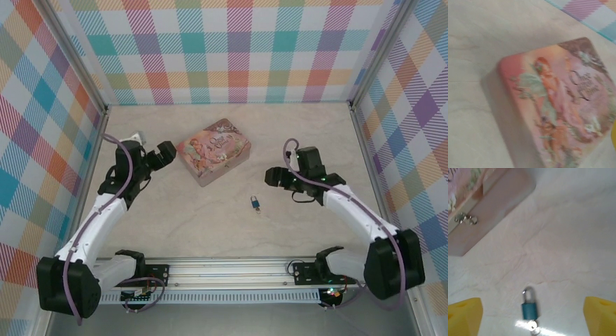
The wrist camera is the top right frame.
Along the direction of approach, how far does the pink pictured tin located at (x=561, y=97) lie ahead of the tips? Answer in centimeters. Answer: About 15.3 cm
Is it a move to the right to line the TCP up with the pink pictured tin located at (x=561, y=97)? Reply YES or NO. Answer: YES
